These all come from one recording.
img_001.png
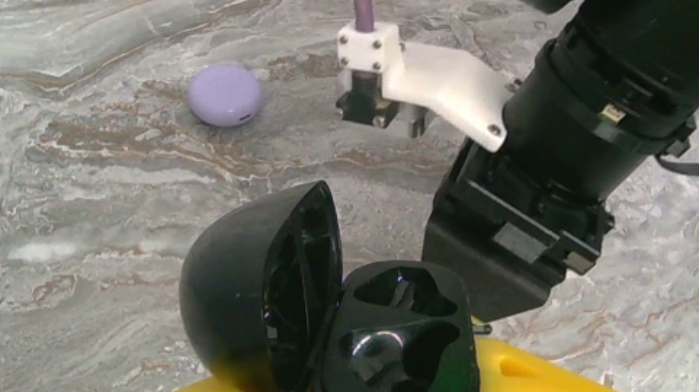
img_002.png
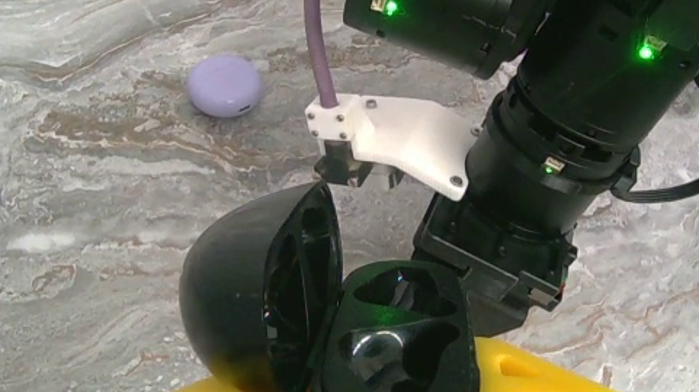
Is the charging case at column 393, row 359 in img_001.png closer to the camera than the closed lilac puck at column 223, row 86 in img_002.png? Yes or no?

Yes

